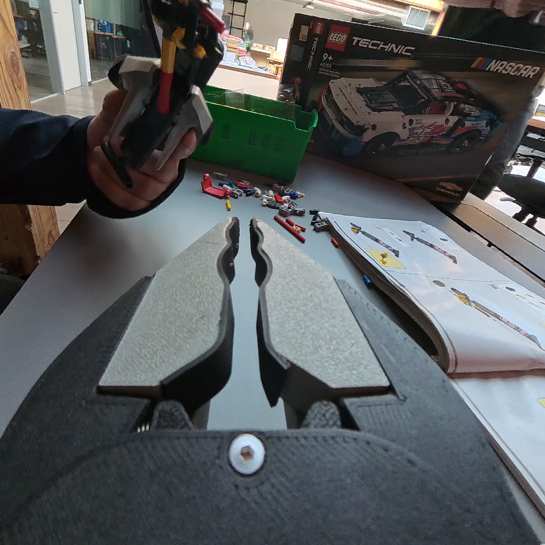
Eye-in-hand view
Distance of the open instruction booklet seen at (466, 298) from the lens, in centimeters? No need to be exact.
Roughly 33 centimeters
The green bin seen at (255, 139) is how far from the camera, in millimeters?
Roughly 485 millimeters
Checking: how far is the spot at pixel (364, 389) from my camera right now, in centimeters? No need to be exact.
Roughly 7 centimeters
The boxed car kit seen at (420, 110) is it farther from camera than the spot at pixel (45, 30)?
Nope
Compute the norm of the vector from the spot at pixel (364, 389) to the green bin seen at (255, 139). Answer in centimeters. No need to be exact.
Roughly 49 centimeters
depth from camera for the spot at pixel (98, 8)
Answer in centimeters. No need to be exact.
Roughly 438 centimeters
